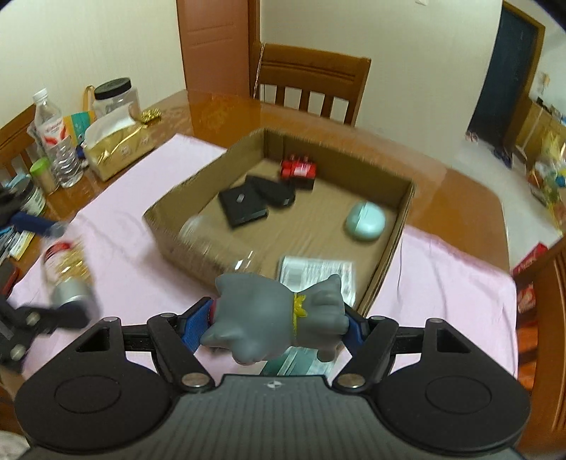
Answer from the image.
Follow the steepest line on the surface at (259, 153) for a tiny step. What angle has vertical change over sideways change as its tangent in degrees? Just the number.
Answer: 85
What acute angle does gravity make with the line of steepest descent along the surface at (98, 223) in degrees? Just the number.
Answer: 90
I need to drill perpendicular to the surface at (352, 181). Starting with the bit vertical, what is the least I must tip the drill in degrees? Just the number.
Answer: 86
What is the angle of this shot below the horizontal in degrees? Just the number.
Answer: 50
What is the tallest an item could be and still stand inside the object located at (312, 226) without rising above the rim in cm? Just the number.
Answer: 6
